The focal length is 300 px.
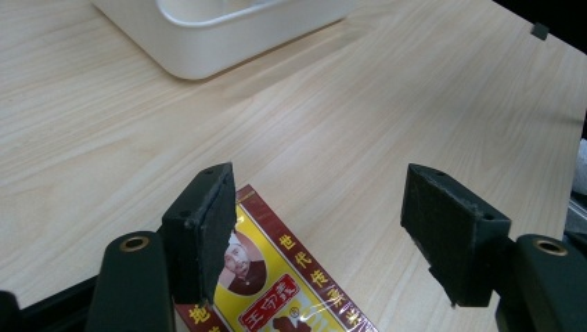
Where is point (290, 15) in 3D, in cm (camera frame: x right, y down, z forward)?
(-0.3, -11.5, 22.9)

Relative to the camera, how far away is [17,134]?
165mm

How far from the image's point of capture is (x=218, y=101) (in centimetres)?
21.2

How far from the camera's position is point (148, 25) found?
0.18 metres

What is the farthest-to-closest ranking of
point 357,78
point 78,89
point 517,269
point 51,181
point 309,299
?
point 357,78 → point 78,89 → point 51,181 → point 309,299 → point 517,269

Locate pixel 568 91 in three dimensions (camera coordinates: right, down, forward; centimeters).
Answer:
(32.1, -8.7, 34.9)

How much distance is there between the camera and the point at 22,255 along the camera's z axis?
135 millimetres

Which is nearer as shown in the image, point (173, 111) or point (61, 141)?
point (61, 141)

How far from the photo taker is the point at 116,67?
0.21 metres

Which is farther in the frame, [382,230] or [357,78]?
[357,78]

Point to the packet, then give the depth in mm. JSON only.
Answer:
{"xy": [277, 291], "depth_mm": 129}

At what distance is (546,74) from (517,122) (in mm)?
134

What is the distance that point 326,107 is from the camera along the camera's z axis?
0.24m

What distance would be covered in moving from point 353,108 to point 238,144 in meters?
0.10

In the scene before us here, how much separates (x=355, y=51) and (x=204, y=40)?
0.517ft

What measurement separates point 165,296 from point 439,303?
6.64 inches

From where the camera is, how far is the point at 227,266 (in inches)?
5.11

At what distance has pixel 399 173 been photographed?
0.712 feet
